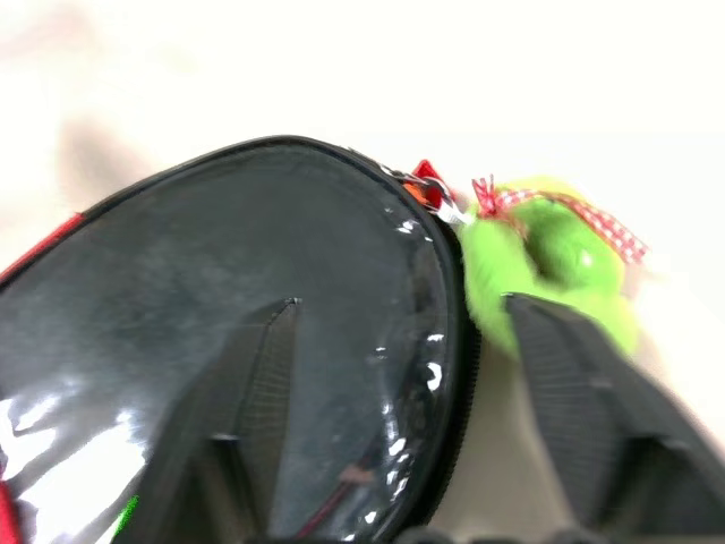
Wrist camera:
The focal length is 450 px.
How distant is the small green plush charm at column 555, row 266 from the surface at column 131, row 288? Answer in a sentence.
The direct distance between the surface at column 131, row 288 and the small green plush charm at column 555, row 266 works out to 0.155 metres.
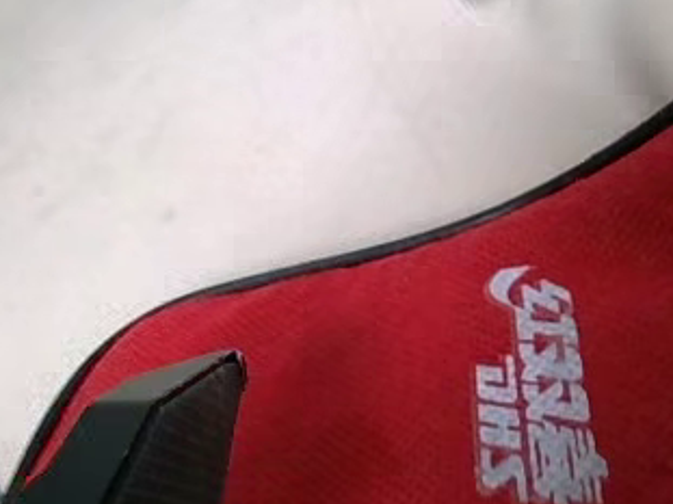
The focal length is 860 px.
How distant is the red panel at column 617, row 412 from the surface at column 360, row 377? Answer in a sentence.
The direct distance between the surface at column 360, row 377 and the red panel at column 617, row 412 works out to 0.037 metres.
